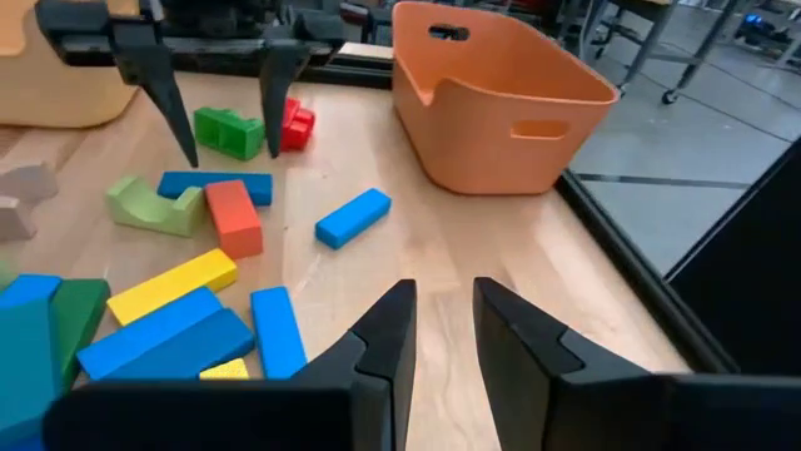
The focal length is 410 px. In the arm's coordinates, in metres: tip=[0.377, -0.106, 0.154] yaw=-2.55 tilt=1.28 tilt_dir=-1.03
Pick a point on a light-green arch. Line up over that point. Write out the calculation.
Light-green arch: at (157, 202)
Where the gripper would land: below the picture
Gap right in the picture ~ -0.185 m
Gap up in the picture ~ 0.183 m
Picture right, in the arm's axes = (cos(yaw), sin(yaw)) = (cos(-2.55), sin(-2.55)) = (-0.830, -0.558)
Picture up, in the arm's axes = (-sin(yaw), cos(yaw)) = (0.558, -0.830)
Move = gap right * picture right + gap up * picture up = -0.185 * (-0.830, -0.558) + 0.183 * (0.558, -0.830) = (0.256, -0.049) m
Target = tip + move = (0.377, -0.106) + (0.256, -0.049) = (0.633, -0.155) m
Distance to move = sqrt(0.256**2 + (-0.049)**2) = 0.261 m
Lined up before moving (within 0.02 m)? 0.261 >= 0.02, so no
